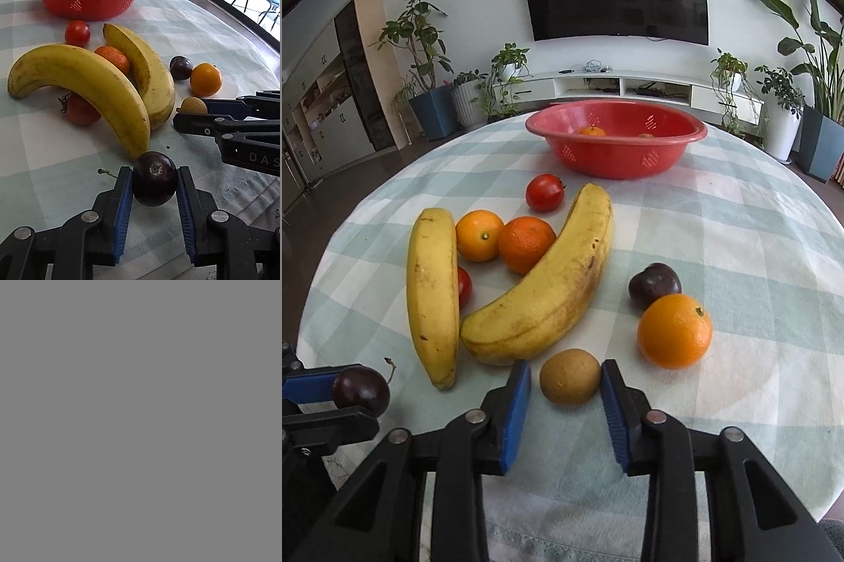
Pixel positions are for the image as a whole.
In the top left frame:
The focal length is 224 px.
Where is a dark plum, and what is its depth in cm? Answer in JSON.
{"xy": [154, 183], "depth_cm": 10.7}
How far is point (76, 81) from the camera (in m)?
0.146
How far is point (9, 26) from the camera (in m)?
0.242
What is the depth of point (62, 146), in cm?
16.0
